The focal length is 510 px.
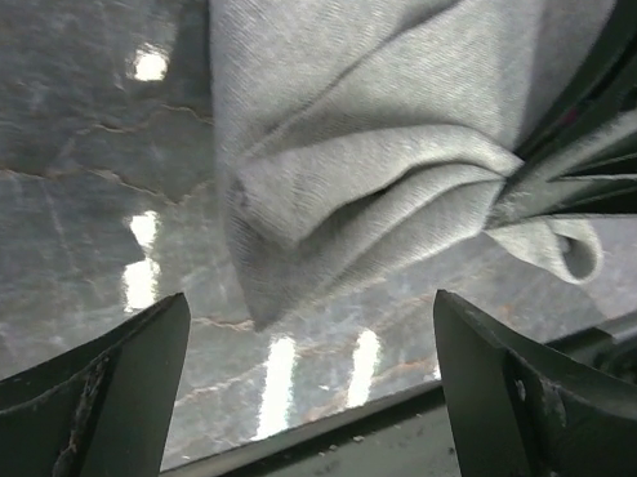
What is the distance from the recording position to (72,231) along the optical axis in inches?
5.76

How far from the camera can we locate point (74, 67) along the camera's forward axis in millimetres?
131

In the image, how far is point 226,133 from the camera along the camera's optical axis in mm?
160

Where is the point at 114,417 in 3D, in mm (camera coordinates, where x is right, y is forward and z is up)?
(-39, 95, -34)

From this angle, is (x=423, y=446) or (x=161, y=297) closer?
(x=161, y=297)

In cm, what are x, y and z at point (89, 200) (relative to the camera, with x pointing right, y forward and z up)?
(-6.6, 14.6, 1.1)

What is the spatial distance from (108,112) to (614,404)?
135 mm

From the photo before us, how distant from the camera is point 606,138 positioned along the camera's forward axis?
196 mm

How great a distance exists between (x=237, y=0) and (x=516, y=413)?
129mm

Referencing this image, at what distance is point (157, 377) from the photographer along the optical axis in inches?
4.75

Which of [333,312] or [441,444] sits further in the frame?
[441,444]

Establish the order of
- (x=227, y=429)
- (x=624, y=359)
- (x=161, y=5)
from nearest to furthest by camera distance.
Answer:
1. (x=161, y=5)
2. (x=227, y=429)
3. (x=624, y=359)

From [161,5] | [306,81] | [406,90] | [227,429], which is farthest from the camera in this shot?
[227,429]

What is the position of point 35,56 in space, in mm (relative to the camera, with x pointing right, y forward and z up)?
(-71, 125, 46)

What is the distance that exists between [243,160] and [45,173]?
0.187 feet

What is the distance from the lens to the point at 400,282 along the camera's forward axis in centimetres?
24.4

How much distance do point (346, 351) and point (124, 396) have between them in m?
0.151

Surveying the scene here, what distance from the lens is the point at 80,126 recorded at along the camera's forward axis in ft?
0.449

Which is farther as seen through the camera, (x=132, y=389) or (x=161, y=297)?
(x=161, y=297)

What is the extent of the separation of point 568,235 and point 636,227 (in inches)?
7.14

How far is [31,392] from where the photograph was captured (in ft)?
0.259

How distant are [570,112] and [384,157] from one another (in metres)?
0.086

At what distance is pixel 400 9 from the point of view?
182 millimetres
